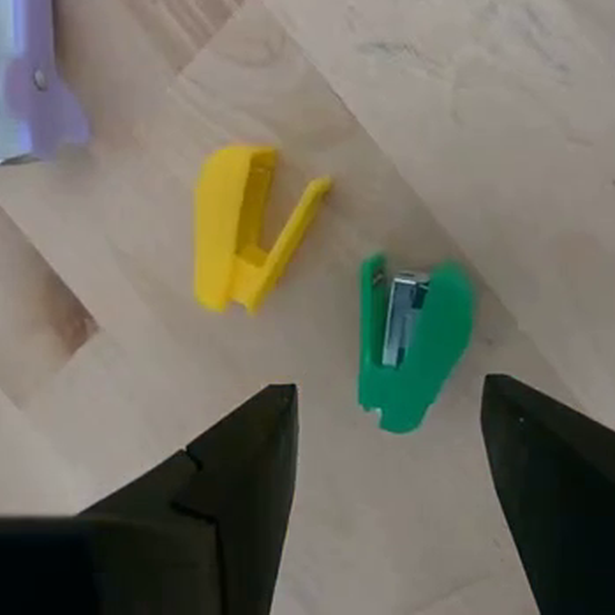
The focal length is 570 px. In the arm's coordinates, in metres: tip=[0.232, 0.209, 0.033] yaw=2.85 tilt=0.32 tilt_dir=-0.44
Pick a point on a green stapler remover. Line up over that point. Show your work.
Green stapler remover: pixel (411, 339)
Where the gripper would land: (409, 360)
Error right in the picture ~ 0.000 m
Error up in the picture ~ 0.004 m
Picture right, in the arm's axes = (cos(yaw), sin(yaw)) = (cos(2.85), sin(2.85)) = (-0.958, 0.287)
Picture up, in the arm's axes = (-sin(yaw), cos(yaw)) = (-0.287, -0.958)
Move = error right * picture right + error up * picture up = 0.000 * (-0.958, 0.287) + 0.004 * (-0.287, -0.958) = (-0.001, -0.004) m
New position = tip + move = (0.232, 0.209) + (-0.001, -0.004) = (0.231, 0.205) m
Distance to move = sqrt((-0.001)**2 + (-0.004)**2) = 0.004 m
Lined up before moving (within 0.02 m)? 0.004 < 0.02, so yes
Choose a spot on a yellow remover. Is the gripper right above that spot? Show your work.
Yellow remover: pixel (247, 228)
Where the gripper would land: (409, 360)
Error right in the picture ~ -0.039 m
Error up in the picture ~ 0.027 m
Picture right, in the arm's axes = (cos(yaw), sin(yaw)) = (cos(2.85), sin(2.85)) = (-0.958, 0.287)
Picture up, in the arm's axes = (-sin(yaw), cos(yaw)) = (-0.287, -0.958)
Move = error right * picture right + error up * picture up = -0.039 * (-0.958, 0.287) + 0.027 * (-0.287, -0.958) = (0.030, -0.037) m
New position = tip + move = (0.232, 0.209) + (0.030, -0.037) = (0.262, 0.172) m
Distance to move = sqrt(0.030**2 + (-0.037)**2) = 0.048 m
Lined up (within 0.02 m)? 0.048 >= 0.02, so no
